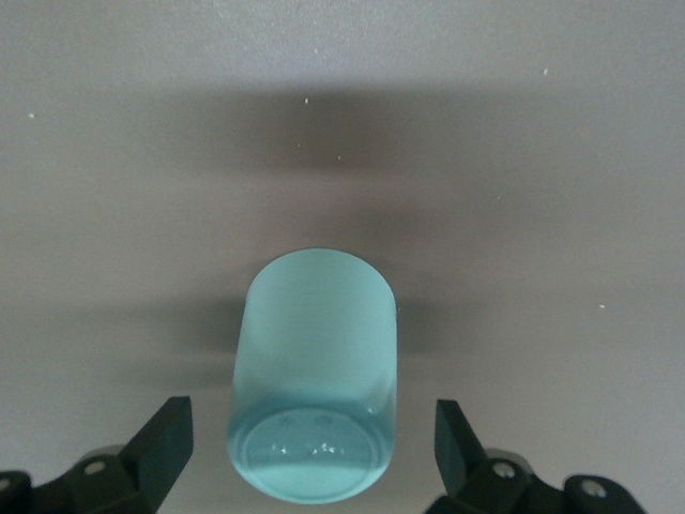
What distance separates the blue cup at (x=313, y=407) from the camera?
=> 127 mm.
